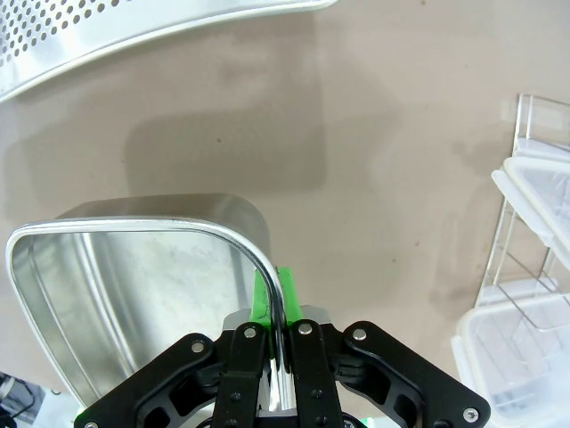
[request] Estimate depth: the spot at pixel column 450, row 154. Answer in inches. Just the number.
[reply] 9.7
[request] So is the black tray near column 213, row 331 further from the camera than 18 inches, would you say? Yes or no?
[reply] not visible
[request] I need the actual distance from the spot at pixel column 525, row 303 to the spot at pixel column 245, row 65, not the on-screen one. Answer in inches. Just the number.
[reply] 14.2
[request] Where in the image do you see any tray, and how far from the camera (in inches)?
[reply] column 117, row 27, 8.0 inches
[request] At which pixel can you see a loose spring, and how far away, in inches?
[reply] can't see any loose spring
